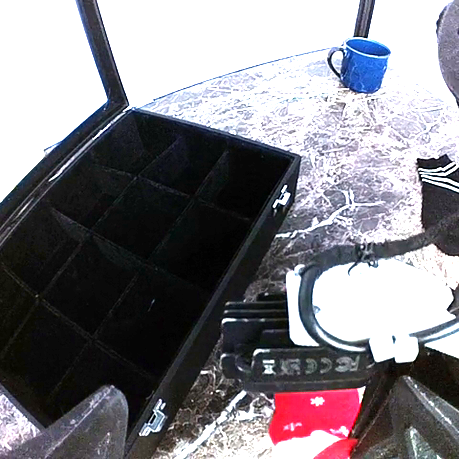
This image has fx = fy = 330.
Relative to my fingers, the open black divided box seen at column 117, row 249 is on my left.
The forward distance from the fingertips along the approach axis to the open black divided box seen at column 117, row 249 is twenty centimetres.
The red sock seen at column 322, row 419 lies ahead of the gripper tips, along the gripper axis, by nine centimetres.
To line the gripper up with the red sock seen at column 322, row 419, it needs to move six centimetres right.
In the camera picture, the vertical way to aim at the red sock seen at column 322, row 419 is down.
